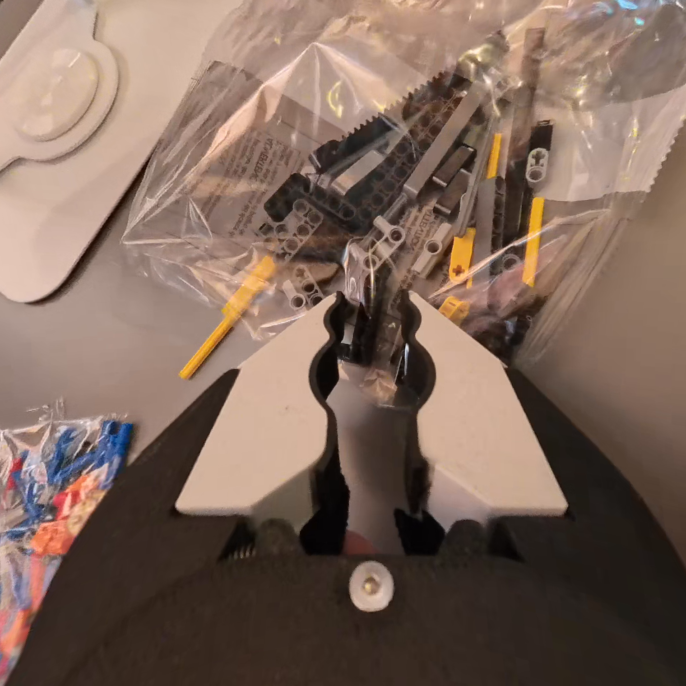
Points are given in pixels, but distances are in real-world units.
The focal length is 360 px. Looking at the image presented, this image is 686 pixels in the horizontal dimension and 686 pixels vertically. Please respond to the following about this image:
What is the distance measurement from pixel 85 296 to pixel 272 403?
0.587ft

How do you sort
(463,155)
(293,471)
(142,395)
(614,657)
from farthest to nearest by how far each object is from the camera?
(142,395)
(463,155)
(293,471)
(614,657)

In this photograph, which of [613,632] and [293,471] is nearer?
[613,632]

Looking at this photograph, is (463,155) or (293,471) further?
(463,155)

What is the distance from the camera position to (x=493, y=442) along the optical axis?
72 mm

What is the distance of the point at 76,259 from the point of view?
21.3 centimetres

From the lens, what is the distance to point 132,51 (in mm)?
232

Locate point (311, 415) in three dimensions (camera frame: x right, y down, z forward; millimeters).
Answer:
(-6, 16, 82)

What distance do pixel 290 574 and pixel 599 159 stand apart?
0.176m

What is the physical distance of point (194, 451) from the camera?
0.249 ft

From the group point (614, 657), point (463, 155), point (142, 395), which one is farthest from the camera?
point (142, 395)

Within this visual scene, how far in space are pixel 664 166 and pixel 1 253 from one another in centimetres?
34.2

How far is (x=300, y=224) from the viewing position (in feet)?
0.550

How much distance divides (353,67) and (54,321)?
209 millimetres

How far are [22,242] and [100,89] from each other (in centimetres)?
10.1

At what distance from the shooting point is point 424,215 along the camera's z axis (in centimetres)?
15.3

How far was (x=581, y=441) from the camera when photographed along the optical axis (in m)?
0.070

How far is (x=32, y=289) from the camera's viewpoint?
21.9 centimetres

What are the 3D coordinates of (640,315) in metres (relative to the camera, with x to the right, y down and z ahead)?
(0.111, -0.010, 0.125)

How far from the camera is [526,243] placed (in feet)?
0.450

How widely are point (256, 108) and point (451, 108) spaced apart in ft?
0.343

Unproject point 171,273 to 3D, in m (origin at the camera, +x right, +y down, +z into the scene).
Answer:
(-0.086, -0.036, 0.195)
